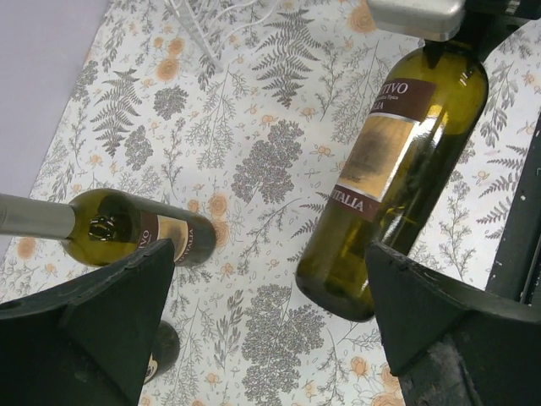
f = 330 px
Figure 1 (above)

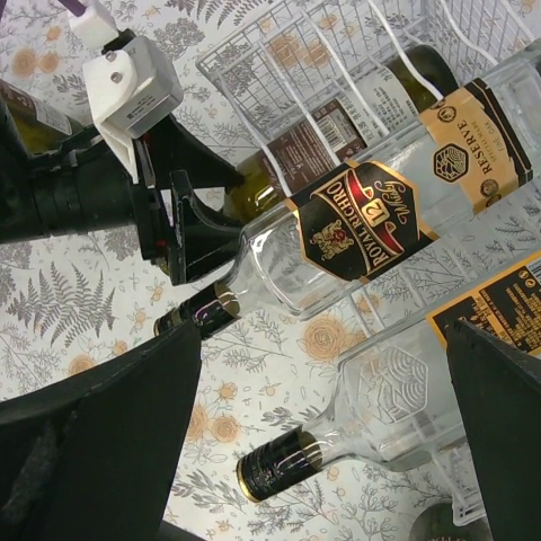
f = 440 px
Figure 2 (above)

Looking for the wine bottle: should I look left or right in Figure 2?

right

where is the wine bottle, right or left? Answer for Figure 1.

left

